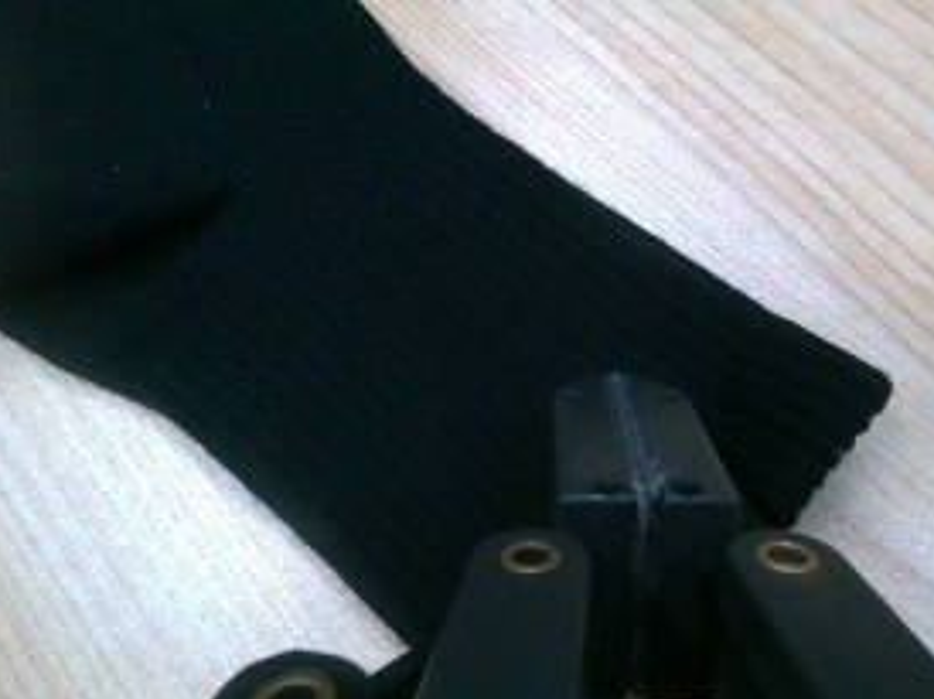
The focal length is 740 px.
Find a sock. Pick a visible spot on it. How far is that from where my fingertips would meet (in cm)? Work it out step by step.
Where the fingertips would meet: at (599, 451), depth ≈ 11.2 cm
Sock: at (243, 226), depth ≈ 13.4 cm
Forward = object depth - fingertip depth = 13.4 - 11.2 = 2.2 cm
Right of the fingertips ≈ -6.3 cm
Down from the fingertips ≈ -3.9 cm
Total distance = sqrt(forward^2 + right^2 + down^2) = sqrt(2.2^2 + (-6.3)^2 + (-3.9)^2) = 7.7 cm
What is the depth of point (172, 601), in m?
0.11
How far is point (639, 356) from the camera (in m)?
0.10
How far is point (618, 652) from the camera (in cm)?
7.9
